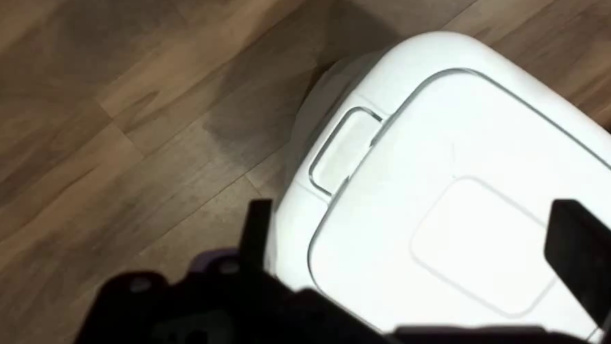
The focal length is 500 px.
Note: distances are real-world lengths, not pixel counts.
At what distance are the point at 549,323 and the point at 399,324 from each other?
0.526 feet

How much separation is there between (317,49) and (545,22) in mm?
488

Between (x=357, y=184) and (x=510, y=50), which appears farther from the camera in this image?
(x=510, y=50)

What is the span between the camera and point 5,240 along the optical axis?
1100mm

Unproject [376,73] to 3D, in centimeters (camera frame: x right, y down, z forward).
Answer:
(6.5, -9.0, 45.6)

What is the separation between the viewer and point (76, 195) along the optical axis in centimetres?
108.9

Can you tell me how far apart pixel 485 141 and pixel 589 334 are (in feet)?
0.79

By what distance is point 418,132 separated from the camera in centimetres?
45.7

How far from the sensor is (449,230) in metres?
0.48

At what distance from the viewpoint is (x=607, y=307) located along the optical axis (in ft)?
0.41

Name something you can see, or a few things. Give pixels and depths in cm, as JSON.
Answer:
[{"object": "button", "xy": [346, 151], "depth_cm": 45.3}, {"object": "lid", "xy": [482, 148], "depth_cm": 46.7}]

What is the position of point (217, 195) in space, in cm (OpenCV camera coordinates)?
(-19.2, 5.1, 111.1)

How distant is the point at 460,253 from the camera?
482 millimetres

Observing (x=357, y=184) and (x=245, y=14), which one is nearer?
(x=357, y=184)

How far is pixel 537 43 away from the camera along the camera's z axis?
1.07 m

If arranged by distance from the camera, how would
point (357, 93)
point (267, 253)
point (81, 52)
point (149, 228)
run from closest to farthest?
1. point (267, 253)
2. point (357, 93)
3. point (81, 52)
4. point (149, 228)

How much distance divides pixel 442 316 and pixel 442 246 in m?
0.07

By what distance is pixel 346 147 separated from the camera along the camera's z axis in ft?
1.49
